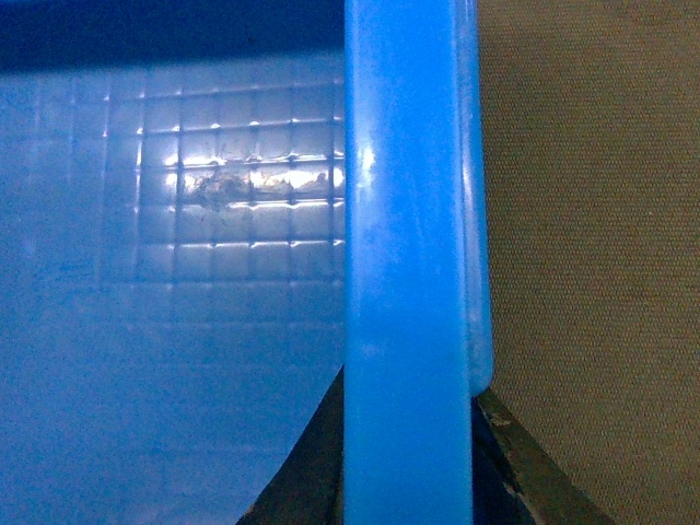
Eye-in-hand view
The depth offset of point <571, 349> relative to point <376, 360> is 6.0 inches.
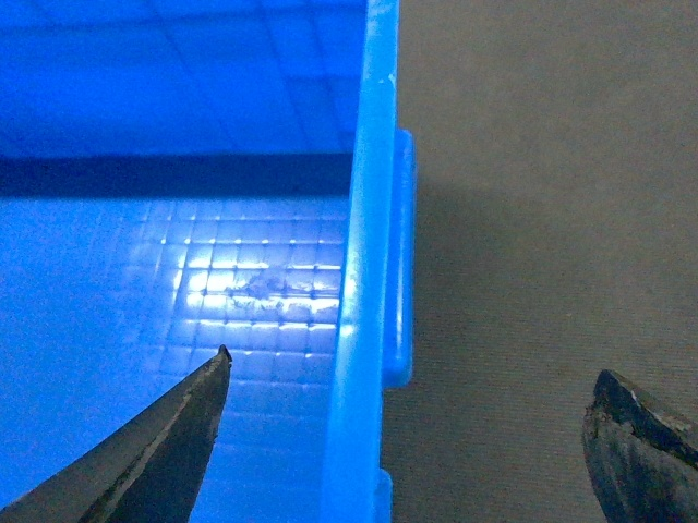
The depth offset of point <423, 84> relative to point <236, 299> is 4.4 inches.
